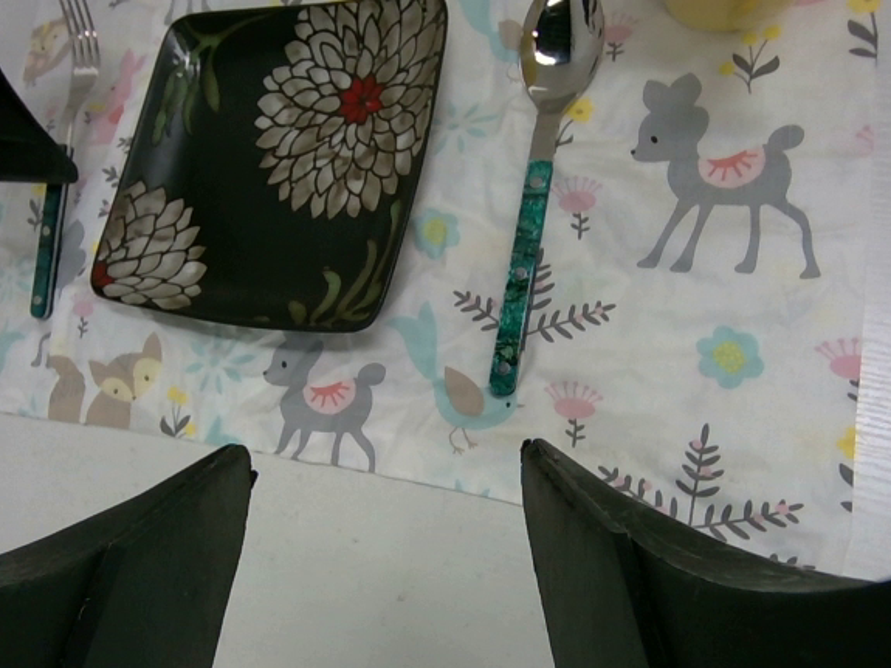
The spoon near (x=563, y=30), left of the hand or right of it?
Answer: right
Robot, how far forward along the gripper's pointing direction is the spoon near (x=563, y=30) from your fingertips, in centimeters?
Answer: 23.3
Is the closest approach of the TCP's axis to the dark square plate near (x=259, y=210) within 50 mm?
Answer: No.
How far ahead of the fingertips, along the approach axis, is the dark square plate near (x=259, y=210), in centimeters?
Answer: 21.7
